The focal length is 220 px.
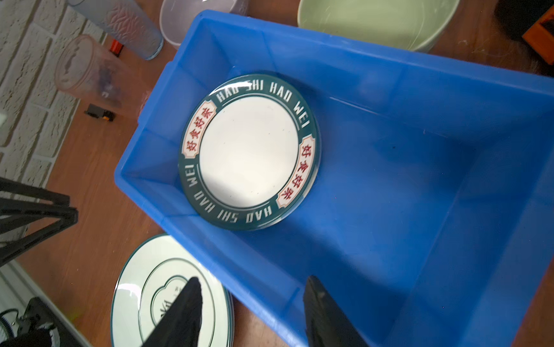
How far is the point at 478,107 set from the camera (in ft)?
0.652

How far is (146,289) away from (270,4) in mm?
477

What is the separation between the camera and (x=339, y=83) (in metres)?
0.256

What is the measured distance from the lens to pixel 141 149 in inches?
10.61

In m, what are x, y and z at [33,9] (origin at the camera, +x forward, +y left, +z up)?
(0.407, 0.545, 0.343)

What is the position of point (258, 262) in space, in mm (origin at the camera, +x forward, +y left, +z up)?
(256, 23, -97)

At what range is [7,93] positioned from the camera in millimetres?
401

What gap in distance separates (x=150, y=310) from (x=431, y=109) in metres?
0.425

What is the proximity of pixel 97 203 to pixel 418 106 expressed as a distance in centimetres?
53.2

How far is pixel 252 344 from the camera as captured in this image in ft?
0.893

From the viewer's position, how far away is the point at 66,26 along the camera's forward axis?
1.528ft

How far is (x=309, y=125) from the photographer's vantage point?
264 millimetres

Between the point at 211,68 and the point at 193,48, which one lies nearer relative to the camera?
the point at 193,48

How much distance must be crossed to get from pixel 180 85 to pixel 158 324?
0.290 meters

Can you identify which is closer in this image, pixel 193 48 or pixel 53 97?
pixel 193 48

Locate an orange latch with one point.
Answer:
[549, 33]

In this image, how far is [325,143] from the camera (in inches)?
11.36

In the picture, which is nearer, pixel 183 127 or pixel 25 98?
pixel 183 127
